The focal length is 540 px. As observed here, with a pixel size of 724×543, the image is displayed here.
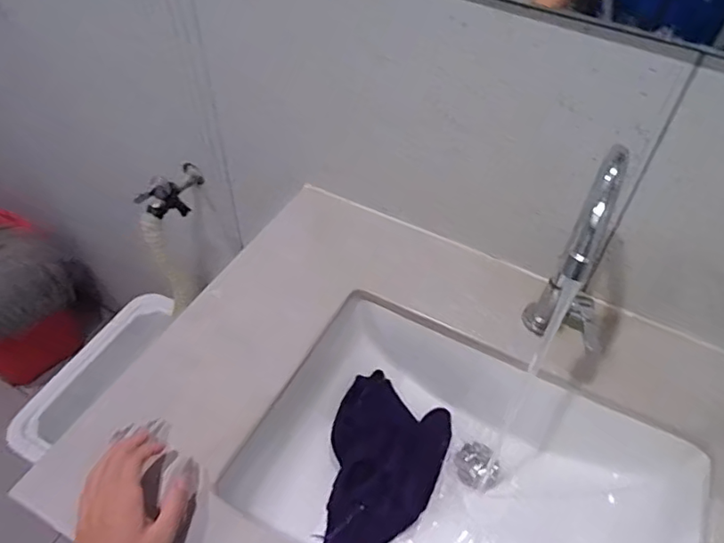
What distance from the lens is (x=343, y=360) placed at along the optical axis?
0.757 metres

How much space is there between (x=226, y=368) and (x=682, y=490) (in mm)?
561

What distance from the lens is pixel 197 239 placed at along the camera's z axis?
1.147m

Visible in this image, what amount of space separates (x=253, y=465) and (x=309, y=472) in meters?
0.087

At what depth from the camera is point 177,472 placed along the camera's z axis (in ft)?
1.855

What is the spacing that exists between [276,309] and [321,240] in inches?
4.59

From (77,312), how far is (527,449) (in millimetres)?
1343

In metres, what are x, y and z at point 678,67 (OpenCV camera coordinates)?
(0.292, -0.189, 0.475)

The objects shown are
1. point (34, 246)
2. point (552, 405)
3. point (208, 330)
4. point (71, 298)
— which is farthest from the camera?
point (71, 298)

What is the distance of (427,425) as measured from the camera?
781mm

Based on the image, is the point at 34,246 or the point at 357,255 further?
the point at 34,246

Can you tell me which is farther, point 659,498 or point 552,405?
point 552,405

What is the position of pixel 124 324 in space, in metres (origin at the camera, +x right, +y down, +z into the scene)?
(-0.510, 0.111, 1.218)

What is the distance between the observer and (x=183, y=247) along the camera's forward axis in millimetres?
1158

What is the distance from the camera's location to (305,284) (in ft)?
2.418

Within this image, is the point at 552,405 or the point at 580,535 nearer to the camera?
the point at 580,535

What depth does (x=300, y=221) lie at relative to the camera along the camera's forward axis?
0.782 metres

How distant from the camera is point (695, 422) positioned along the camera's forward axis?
640mm

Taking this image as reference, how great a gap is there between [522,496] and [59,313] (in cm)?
134.4

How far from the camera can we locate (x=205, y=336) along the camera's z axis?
0.690 m

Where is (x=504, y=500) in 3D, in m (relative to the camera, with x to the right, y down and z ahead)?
(0.192, 0.305, 0.740)

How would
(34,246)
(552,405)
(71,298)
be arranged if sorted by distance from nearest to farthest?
(552,405) → (34,246) → (71,298)

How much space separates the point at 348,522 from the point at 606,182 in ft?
1.655
